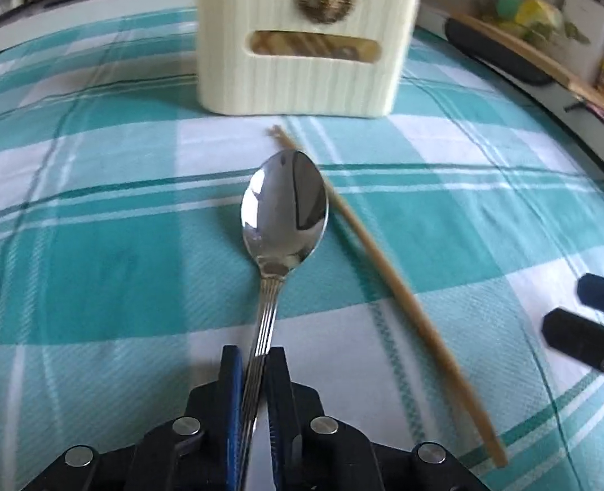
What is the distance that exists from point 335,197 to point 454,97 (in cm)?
27.4

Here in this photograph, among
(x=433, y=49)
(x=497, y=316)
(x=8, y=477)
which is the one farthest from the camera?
(x=433, y=49)

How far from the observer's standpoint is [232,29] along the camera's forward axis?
195 millimetres

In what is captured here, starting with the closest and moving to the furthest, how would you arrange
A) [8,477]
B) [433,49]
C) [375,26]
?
[8,477] < [375,26] < [433,49]

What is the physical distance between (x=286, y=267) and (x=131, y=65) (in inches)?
12.52

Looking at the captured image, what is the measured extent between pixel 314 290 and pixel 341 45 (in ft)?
0.580

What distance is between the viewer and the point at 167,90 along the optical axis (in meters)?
0.270

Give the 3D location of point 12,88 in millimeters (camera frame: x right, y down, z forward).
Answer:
(-340, -205, 282)

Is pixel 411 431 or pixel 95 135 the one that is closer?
pixel 411 431

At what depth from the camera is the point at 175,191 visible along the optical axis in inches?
7.15

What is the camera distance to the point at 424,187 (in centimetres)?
21.9

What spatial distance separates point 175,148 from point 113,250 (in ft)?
0.292

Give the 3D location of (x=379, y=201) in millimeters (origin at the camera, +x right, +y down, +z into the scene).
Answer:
(46, -26, 200)

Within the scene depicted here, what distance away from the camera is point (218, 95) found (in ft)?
0.764

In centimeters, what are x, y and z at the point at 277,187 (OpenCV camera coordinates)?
(-1.1, -2.8, 16.4)

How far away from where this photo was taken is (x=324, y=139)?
238 mm

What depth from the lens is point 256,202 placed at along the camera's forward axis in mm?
161

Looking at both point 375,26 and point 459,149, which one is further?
point 459,149

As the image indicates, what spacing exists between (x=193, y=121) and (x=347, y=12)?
136 mm

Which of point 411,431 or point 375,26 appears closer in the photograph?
point 411,431

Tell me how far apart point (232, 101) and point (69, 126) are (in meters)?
0.133

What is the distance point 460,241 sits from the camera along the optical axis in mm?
190

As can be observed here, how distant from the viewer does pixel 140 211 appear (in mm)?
168
